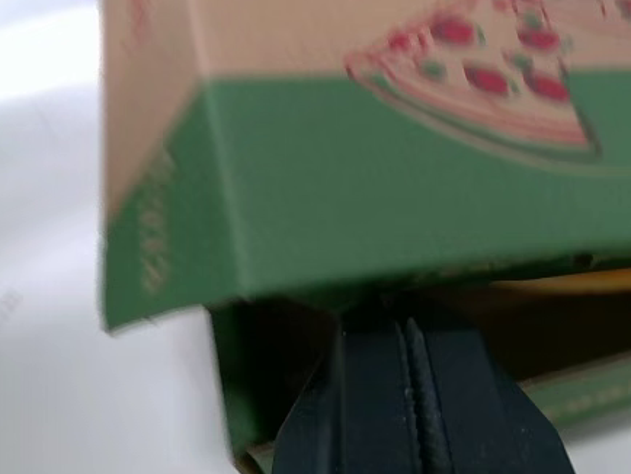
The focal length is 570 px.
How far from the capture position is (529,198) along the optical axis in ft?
0.288

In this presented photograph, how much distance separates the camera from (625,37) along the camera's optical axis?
0.128m

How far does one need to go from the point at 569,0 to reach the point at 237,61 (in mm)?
87

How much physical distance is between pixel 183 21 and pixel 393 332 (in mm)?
81

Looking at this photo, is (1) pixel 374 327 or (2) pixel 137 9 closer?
(1) pixel 374 327

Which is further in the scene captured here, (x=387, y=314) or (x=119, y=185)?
(x=119, y=185)

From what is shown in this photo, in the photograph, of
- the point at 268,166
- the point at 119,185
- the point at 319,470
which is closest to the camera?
the point at 319,470

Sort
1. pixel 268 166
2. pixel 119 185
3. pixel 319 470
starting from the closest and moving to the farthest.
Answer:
pixel 319 470 < pixel 268 166 < pixel 119 185

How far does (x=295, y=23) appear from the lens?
0.119 m

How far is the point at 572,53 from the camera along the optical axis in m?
0.120

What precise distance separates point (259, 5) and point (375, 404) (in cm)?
9.3

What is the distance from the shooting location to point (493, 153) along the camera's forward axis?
9.4cm

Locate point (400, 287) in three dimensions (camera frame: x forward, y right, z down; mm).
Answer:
(78, 12, 7)

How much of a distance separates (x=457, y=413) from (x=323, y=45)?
0.259 feet

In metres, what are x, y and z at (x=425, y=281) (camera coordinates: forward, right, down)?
(0.078, 0.015, 0.006)

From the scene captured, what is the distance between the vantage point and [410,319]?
0.078m

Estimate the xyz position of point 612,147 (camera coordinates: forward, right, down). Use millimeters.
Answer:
(99, 53, -16)

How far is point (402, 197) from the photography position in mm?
84

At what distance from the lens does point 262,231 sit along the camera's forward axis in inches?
3.03

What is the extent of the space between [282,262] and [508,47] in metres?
0.078

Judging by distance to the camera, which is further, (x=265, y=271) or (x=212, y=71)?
(x=212, y=71)

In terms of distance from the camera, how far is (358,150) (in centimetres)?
9.0
